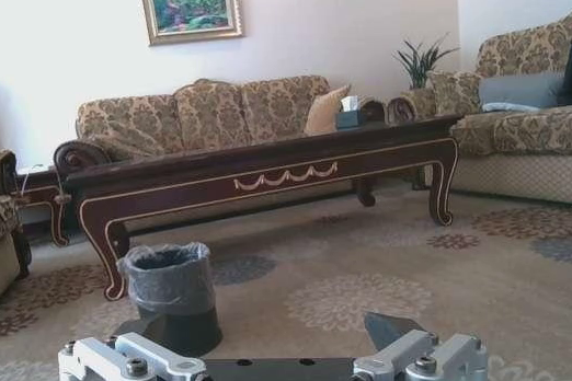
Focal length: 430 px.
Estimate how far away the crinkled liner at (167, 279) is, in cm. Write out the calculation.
True span: about 21.4 cm
Endpoints: (128, 283), (211, 276)
Apparent span = sqrt((211 - 128)^2 + (283 - 276)^2) = 83 px
Depth = focal length * true span / apparent span = 430 * 21.4 / 83 = 110.9 cm
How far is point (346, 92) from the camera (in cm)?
299.1
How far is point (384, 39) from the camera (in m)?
3.804
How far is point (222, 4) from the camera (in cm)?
342.1
